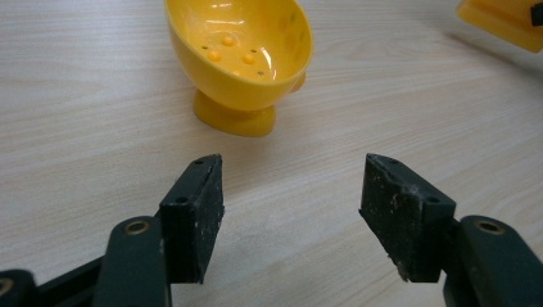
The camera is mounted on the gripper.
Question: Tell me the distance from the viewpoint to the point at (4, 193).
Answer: ~11.3 cm

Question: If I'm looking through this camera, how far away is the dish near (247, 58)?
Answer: ~17.2 cm

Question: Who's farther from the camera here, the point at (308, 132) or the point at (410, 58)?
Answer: the point at (410, 58)

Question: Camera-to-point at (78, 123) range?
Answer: ~14.2 cm

